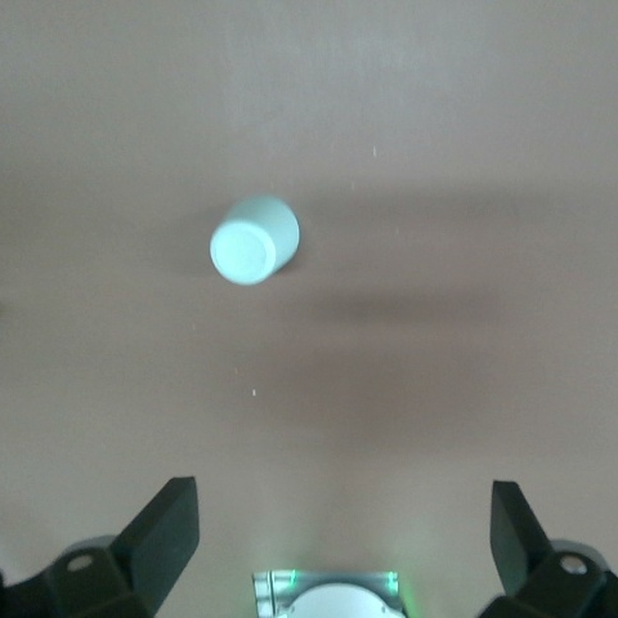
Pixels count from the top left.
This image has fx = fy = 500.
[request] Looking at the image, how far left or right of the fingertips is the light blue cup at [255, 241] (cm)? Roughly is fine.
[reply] 9 centimeters to the left.
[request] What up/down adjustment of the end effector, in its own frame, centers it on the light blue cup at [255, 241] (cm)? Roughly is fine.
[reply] 9 centimeters up.
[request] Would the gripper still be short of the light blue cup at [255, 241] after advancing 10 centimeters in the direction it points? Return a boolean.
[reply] True
